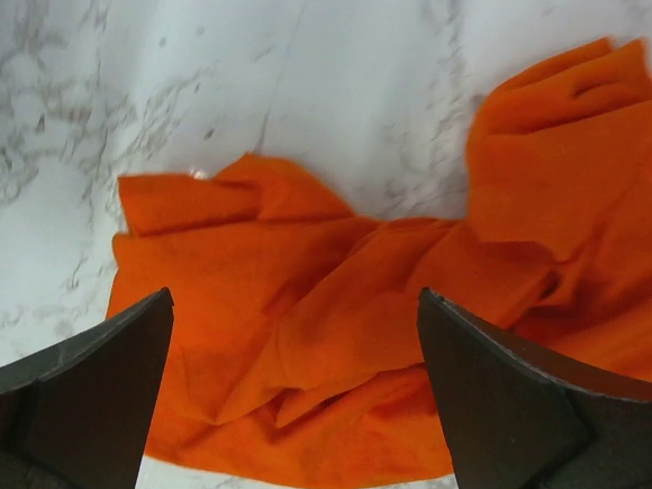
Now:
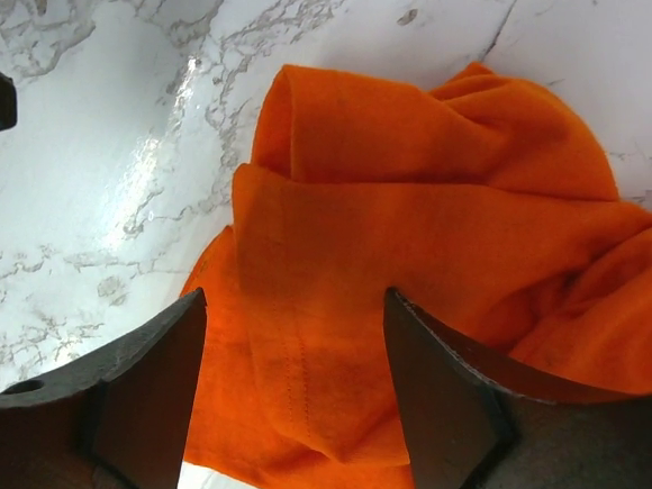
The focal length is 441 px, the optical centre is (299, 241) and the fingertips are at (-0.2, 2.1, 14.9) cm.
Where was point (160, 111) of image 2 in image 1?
[79, 211]
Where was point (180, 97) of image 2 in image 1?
[90, 201]
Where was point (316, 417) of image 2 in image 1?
[195, 393]
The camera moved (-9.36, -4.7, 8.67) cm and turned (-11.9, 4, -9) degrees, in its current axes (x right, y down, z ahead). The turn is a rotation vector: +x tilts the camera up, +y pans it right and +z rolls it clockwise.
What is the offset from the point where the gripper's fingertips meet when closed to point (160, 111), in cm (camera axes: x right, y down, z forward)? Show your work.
Match in image 1: (79, 211)
Lens distortion: small
Corrected for the turn = (79, 211) rotated by (11.9, -4, 9) degrees = (43, 73)
Shift in x = 43 - 160 = -117 px
Pixels from centre = 43 - 299 = -256 px
Depth = (focal length × move right - pixels from centre × move ahead) / shift = (441 × (-9.36) - (-256) × 8.67) / (-117) = (-4127.76 - (-2219.52)) / (-117) = -1908.24 / (-117) = 16.3 cm
Right of the camera = (x - centre x) × depth / focal length = (160 - 299) × 16.3 / 441 = -5.1 cm
Down from the camera = (y - centre y) × depth / focal length = (111 - 241) × 16.3 / 441 = -4.8 cm
Offset = (right, down, depth) - fingertips = (-5.1, -4.8, 16.3) - (-0.2, 2.1, 14.9) = (-4.9, -6.9, 1.4) cm
Between the fingers? no
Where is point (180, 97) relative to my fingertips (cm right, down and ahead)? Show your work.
Match in image 1: (90, 201)
Lens distortion: small
Corrected for the turn = (90, 201) rotated by (11.9, -4, 9) degrees = (56, 64)
Shift in x = 56 - 180 = -124 px
Pixels from centre = 56 - 299 = -243 px
Depth = (focal length × move right - pixels from centre × move ahead) / shift = (441 × (-9.36) - (-243) × 8.67) / (-124) = (-4127.76 - (-2106.81)) / (-124) = -2020.95 / (-124) = 16.3 cm
Right of the camera = (x - centre x) × depth / focal length = (180 - 299) × 16.3 / 441 = -4.4 cm
Down from the camera = (y - centre y) × depth / focal length = (97 - 241) × 16.3 / 441 = -5.3 cm
Offset = (right, down, depth) - fingertips = (-4.4, -5.3, 16.3) - (-0.2, 2.1, 14.9) = (-4.2, -7.4, 1.4) cm
Between the fingers? no
